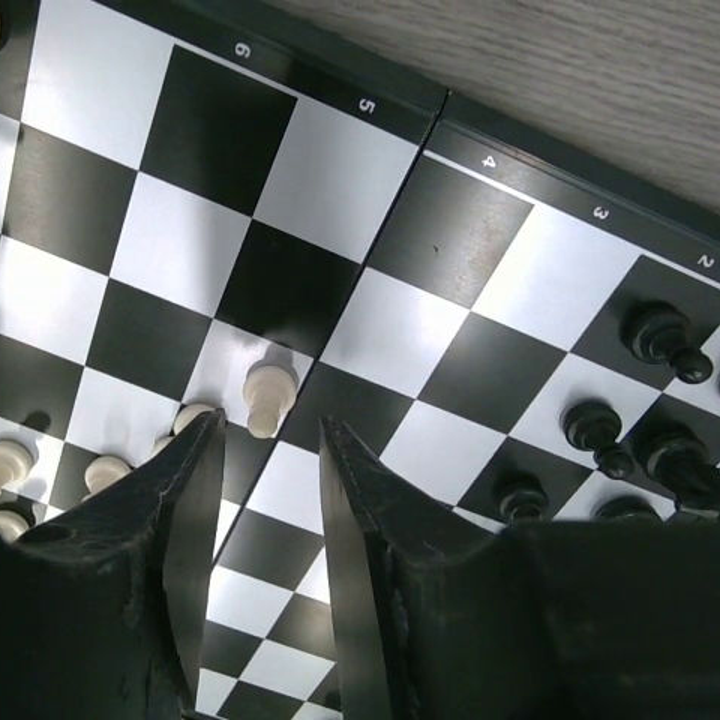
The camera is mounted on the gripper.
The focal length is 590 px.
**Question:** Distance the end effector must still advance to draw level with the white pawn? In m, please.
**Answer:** 0.022 m in the pointing direction.

